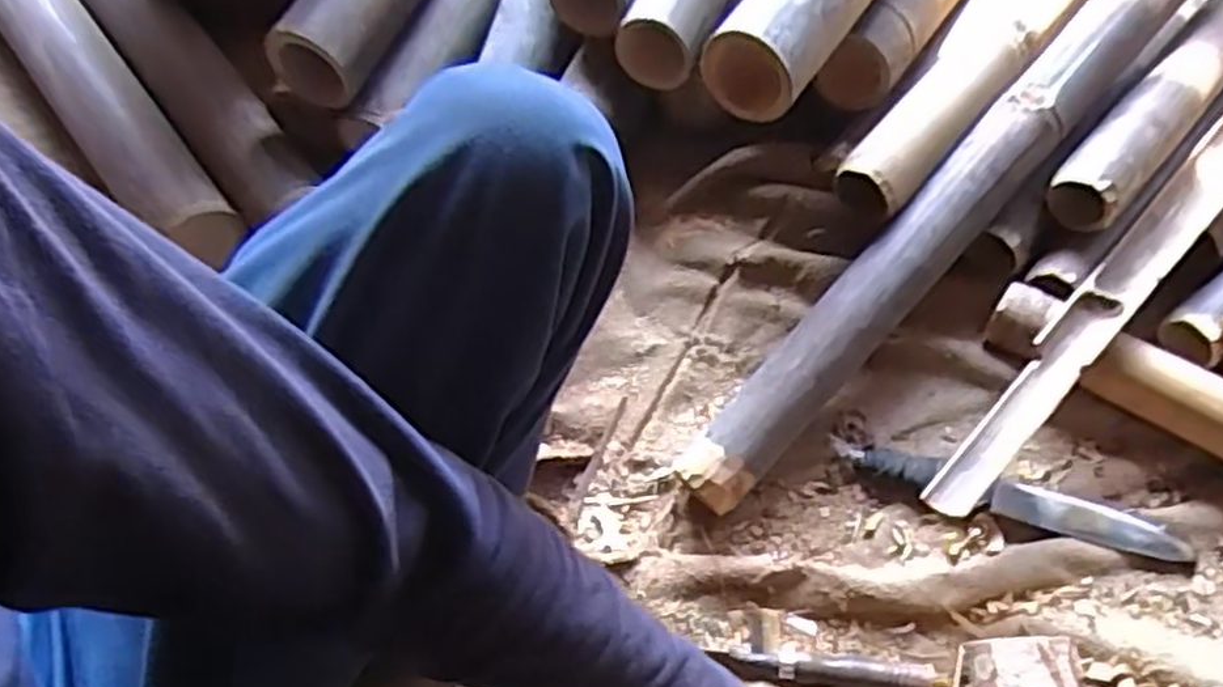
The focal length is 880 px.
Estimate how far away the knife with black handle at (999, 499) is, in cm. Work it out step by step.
Edge pixels: (838, 454), (1196, 555)
True span ≈ 29.2 cm
Span in the image = √((1196 - 838)² + (555 - 454)²) = 372 px
Depth = focal length × true span / span in the image = 880 × 29.2 / 372 = 69.1 cm
